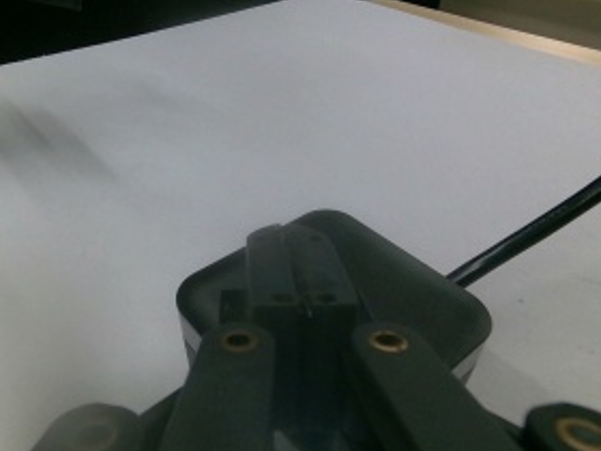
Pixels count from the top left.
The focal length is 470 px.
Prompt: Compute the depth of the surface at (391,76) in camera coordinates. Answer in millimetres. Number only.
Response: 365

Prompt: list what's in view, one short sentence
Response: A dark gripper, a dark rounded-square device with a black cable, and a white tabletop.

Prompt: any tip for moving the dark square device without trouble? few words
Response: Grip its sides, don't tug the cable

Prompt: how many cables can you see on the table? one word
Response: One

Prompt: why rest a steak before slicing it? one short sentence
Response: Resting helps the meat hold on to its juices when you cut it.

